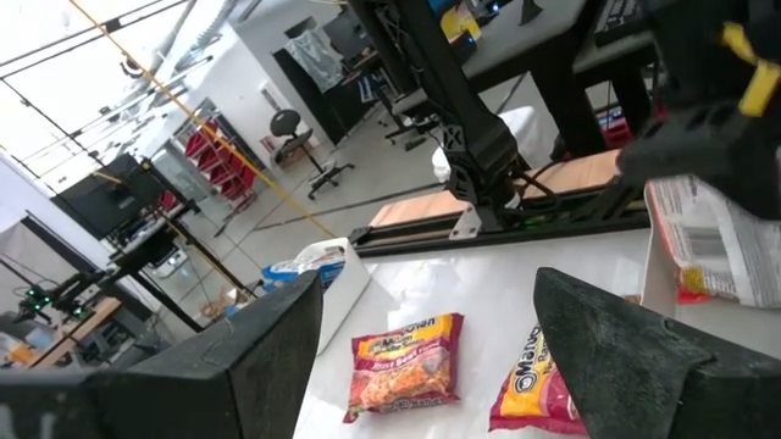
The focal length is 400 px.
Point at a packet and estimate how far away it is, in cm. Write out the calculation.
Position in the image: (405, 357)
Opposite edges: (396, 330), (411, 408)
Apparent size = √((411 − 396)² + (408 − 330)²) = 79 px
Real size ≈ 9.1 cm
Distance from the camera = focal length × real size ÷ apparent size = 400 × 9.1 ÷ 79 = 46.1 cm
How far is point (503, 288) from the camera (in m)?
0.478
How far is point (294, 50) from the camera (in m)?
5.599
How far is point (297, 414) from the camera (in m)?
0.088
